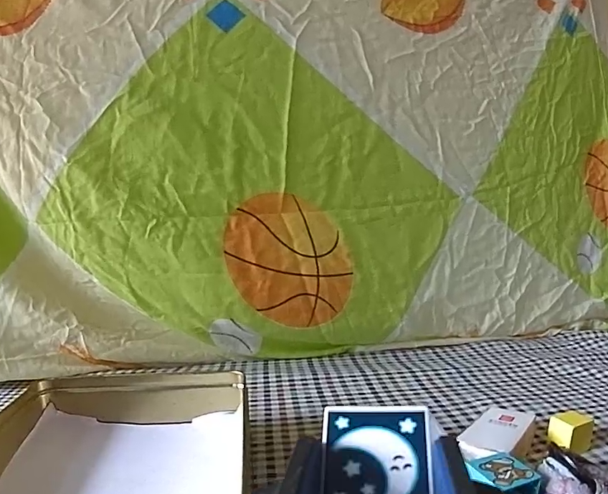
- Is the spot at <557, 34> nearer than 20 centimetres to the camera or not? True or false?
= False
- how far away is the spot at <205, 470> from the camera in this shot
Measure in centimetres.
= 26.9
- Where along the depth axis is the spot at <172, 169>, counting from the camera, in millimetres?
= 478
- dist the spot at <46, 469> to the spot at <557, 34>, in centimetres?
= 86.0
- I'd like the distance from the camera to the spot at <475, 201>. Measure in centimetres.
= 55.7
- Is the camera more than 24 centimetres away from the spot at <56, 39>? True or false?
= True
